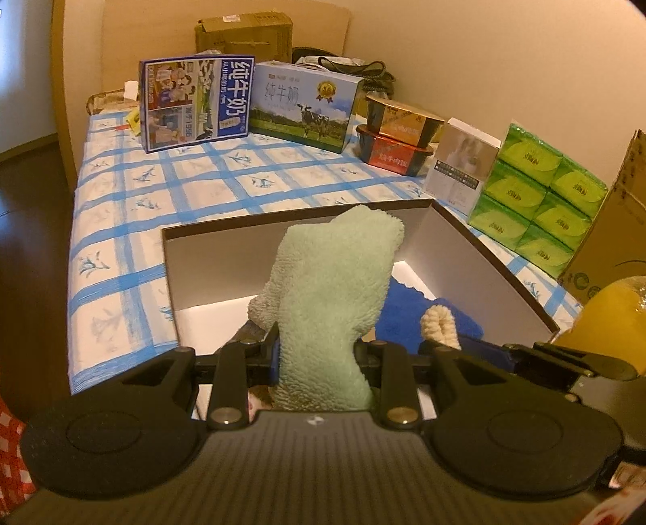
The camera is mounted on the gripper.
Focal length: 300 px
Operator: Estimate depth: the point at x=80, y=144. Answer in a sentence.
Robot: The point at x=80, y=144 has a depth from the camera of 42.6 in.
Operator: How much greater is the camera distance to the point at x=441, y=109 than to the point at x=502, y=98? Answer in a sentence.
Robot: The range offset of the point at x=441, y=109 beyond the point at x=502, y=98 is 10.1 in.
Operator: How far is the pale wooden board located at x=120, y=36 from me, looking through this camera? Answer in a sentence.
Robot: From where the picture was taken, the pale wooden board located at x=120, y=36 is about 32.9 in away.
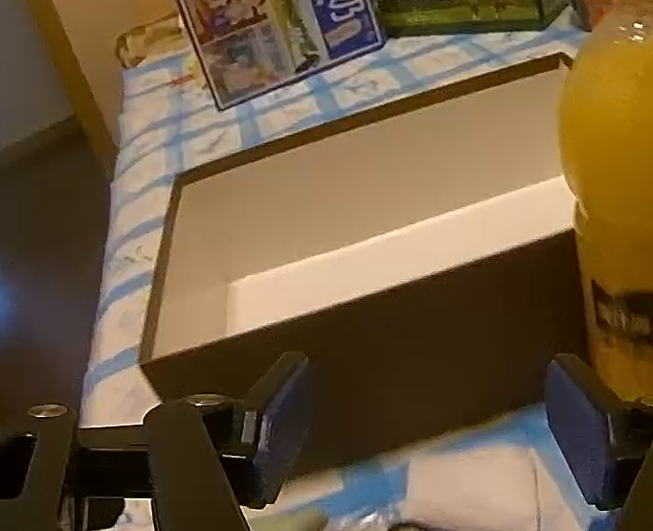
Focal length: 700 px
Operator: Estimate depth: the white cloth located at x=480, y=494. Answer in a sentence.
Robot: The white cloth located at x=480, y=494 has a depth from the camera of 15.2 in.
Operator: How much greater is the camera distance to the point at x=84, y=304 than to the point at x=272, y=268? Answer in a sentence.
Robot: The range offset of the point at x=84, y=304 beyond the point at x=272, y=268 is 48.8 in.
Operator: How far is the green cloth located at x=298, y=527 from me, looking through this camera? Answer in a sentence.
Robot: From where the picture was taken, the green cloth located at x=298, y=527 is about 14.0 in away.
